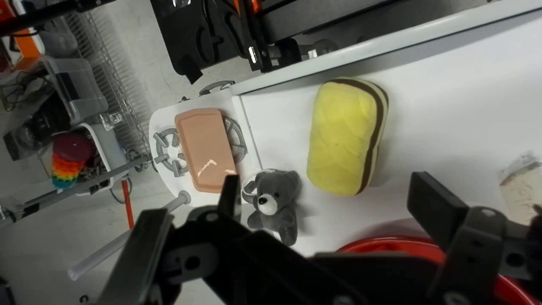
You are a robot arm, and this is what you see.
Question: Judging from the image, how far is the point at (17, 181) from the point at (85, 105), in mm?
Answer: approx. 675 mm

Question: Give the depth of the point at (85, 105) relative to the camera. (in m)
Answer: approx. 1.275 m

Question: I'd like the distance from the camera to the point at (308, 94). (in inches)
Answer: approx. 10.5 in

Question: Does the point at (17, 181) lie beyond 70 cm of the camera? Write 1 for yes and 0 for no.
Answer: 1

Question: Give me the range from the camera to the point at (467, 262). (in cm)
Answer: approx. 8.5 cm

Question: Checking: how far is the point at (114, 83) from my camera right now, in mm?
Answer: approx. 1342 mm

